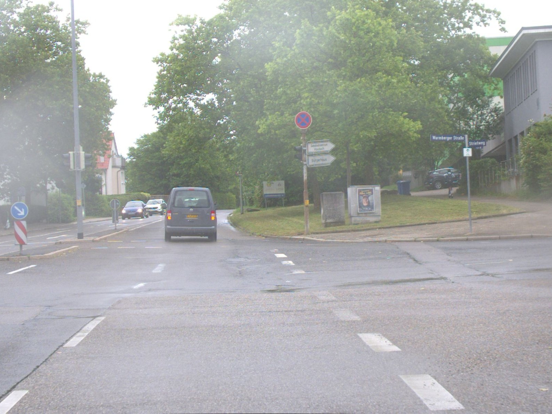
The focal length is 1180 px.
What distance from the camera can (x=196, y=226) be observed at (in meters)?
38.6

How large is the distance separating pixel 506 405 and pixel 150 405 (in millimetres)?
2617

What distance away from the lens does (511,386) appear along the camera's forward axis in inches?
369

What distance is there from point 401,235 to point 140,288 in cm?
1999

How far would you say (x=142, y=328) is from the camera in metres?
14.2

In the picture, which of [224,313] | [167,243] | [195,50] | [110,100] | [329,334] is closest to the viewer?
[329,334]

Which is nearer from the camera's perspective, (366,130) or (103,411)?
(103,411)

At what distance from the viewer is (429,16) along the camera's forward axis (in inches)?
2906

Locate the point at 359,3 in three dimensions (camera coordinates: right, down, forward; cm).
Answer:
(402, -968, 5677)

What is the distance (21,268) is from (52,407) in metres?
19.4

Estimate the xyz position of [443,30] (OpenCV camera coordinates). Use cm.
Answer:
(1065, -1110, 7519)

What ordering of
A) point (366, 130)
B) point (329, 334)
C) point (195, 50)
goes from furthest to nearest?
point (195, 50) → point (366, 130) → point (329, 334)

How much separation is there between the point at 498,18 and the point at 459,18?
2368 millimetres

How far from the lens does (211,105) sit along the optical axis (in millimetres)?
65831

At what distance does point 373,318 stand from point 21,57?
5839cm

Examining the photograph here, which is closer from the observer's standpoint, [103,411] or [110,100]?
[103,411]

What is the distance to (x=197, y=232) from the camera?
3852 cm

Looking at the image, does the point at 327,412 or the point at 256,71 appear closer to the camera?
the point at 327,412

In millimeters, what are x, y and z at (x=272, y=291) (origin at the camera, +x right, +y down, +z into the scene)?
(-52, 1389, 19546)

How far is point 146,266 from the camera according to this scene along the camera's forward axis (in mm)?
27518

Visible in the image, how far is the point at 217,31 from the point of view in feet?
196

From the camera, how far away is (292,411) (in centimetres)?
838

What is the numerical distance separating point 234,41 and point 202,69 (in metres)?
2.69
